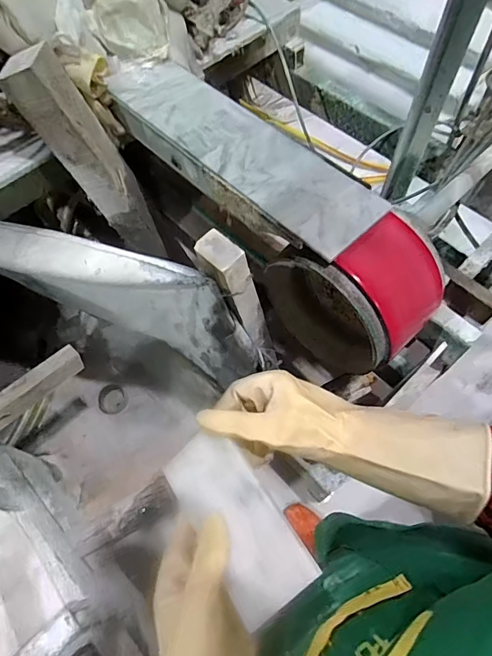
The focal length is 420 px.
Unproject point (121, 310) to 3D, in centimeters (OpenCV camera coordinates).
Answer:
(-30.3, -4.1, 101.8)

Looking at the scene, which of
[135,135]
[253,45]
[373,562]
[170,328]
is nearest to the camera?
[373,562]

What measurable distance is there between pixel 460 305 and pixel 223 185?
25.75 inches

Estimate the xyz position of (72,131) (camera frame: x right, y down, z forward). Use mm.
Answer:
(-318, -360, 768)

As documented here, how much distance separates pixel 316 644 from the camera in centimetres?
30.2

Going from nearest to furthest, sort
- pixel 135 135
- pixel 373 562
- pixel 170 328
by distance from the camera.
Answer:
pixel 373 562 → pixel 135 135 → pixel 170 328

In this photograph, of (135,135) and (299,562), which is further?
(135,135)

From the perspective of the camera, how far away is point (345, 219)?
0.65m

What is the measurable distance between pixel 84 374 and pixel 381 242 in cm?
108.4

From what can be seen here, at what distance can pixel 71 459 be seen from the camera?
1.27 meters

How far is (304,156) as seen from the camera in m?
0.71

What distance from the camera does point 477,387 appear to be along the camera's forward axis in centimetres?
131.0

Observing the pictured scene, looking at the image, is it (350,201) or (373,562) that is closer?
(373,562)

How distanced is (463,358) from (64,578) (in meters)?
1.24

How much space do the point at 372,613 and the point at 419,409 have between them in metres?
1.18

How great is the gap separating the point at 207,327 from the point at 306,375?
59.6 centimetres

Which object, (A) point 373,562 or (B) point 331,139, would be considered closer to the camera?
(A) point 373,562

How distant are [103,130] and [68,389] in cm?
80.8

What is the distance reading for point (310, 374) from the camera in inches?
53.19

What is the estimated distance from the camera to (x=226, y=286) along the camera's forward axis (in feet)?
2.27

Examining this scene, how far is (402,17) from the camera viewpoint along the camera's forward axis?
2.22 metres

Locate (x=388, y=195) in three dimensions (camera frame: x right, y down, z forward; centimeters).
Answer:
(39.0, -36.3, 114.6)

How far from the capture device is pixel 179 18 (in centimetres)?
89.4
